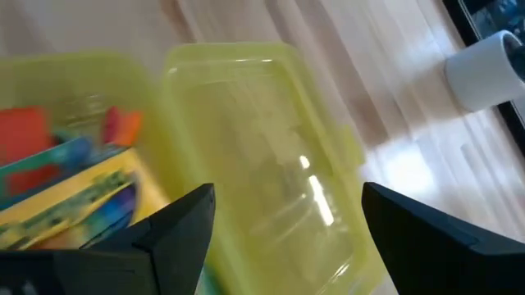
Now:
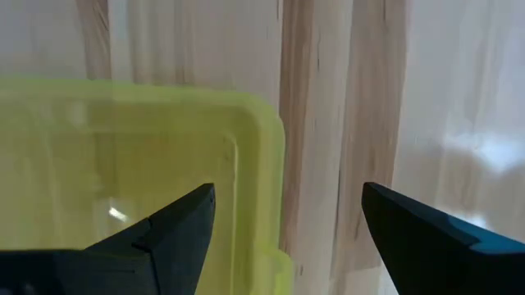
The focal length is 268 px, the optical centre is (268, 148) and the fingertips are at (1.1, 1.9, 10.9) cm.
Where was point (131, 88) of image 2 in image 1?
[208, 47]
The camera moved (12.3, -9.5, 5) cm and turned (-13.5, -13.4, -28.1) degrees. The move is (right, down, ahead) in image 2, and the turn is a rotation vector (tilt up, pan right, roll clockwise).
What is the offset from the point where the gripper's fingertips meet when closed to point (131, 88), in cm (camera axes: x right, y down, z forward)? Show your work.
Same point in image 1: (208, 47)
Lens distortion: small
Corrected for the turn = (208, 47) rotated by (13.5, 13.4, 28.1) degrees = (344, -35)
Parallax in x = 344 - 131 = 213 px
Pixels from centre = 344 - 268 = 76 px
Depth = (focal length × move right - pixels from centre × move ahead) / parallax = (268 × 12.3 - 76 × 5) / 213 = (3296.4 - 380) / 213 = 2916.4 / 213 = 13.7 cm
Right of the camera = (x - centre x) × depth / focal length = (131 - 268) × 13.7 / 268 = -7.0 cm
Down from the camera = (y - centre y) × depth / focal length = (88 - 148) × 13.7 / 268 = -3.1 cm
Offset = (right, down, depth) - fingertips = (-7.0, -3.1, 13.7) - (1.1, 1.9, 10.9) = (-8.1, -5.0, 2.8) cm
Would closing now pinch that exact spot? no
